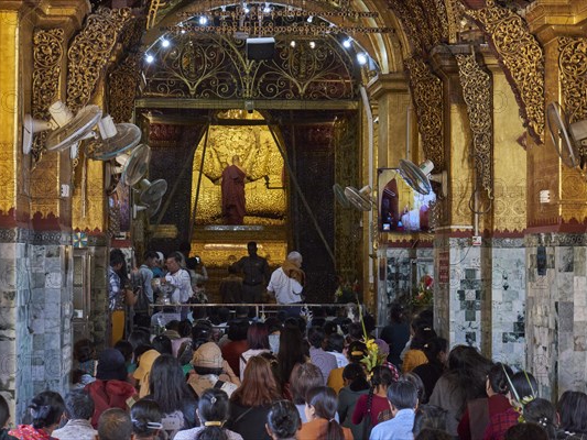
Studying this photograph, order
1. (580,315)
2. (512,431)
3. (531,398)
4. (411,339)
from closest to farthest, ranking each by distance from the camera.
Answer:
(512,431), (531,398), (580,315), (411,339)

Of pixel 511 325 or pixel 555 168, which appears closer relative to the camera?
pixel 555 168

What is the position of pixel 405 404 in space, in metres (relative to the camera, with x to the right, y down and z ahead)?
(0.69, 1.13, 7.89)

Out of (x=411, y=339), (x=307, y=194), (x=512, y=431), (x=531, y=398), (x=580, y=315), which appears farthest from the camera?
(x=307, y=194)

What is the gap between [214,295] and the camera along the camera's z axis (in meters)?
29.9

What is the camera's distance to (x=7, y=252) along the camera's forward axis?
11.1m

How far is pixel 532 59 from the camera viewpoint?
12038 millimetres

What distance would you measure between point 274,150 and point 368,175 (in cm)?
705

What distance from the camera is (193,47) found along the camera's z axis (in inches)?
1043

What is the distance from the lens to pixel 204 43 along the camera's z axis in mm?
26504

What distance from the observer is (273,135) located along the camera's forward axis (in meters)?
29.0

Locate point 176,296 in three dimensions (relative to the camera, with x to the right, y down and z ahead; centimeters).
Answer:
(-177, 116, 1961)

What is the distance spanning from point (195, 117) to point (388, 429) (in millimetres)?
21831

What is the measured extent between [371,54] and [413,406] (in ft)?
51.0

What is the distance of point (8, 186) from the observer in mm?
11141

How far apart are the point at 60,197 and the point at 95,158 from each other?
185 cm

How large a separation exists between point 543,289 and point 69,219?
5.01m

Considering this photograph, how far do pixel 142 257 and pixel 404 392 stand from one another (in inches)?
788

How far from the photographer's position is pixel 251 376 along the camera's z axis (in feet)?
27.9

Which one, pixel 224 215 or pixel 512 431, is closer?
pixel 512 431

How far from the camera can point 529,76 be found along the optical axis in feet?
39.4

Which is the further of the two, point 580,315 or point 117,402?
point 580,315

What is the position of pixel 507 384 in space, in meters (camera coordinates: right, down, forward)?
(1.40, 1.08, 8.49)
